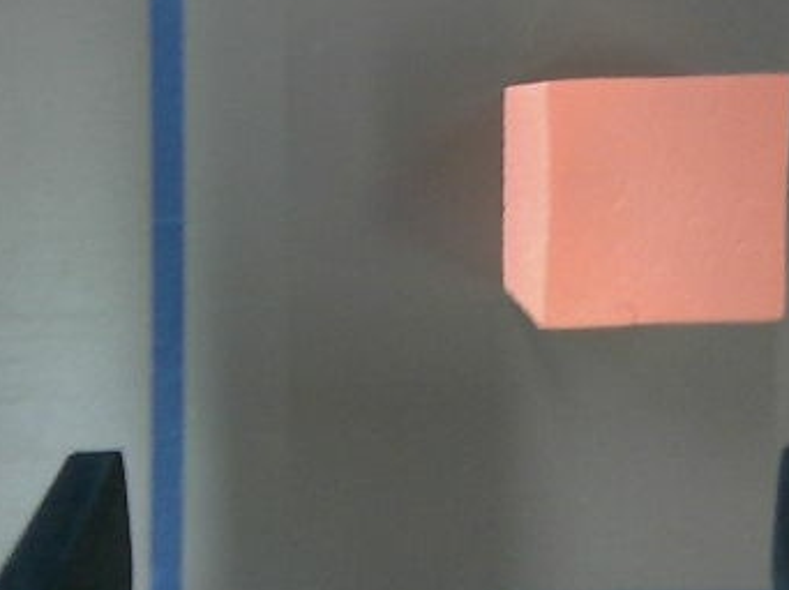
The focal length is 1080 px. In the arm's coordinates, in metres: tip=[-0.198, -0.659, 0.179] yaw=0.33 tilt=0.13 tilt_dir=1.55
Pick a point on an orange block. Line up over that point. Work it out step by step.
Orange block: at (642, 185)
Going straight down, the gripper lands at: (400, 298)
Gap right in the image ≈ 0.056 m
Gap up in the image ≈ 0.037 m
Image right, in the arm's axes = (cos(yaw), sin(yaw)) = (cos(0.33), sin(0.33)) = (0.946, 0.324)
Image up, in the arm's axes = (-sin(yaw), cos(yaw)) = (-0.324, 0.946)
Move = gap right * image right + gap up * image up = 0.056 * (0.946, 0.324) + 0.037 * (-0.324, 0.946) = (0.041, 0.053) m
New position = tip + move = (-0.198, -0.659) + (0.041, 0.053) = (-0.157, -0.606) m
Distance to move = sqrt(0.041^2 + 0.053^2) = 0.067 m
Lined up before moving (within 0.02 m)? 0.067 >= 0.02, so no
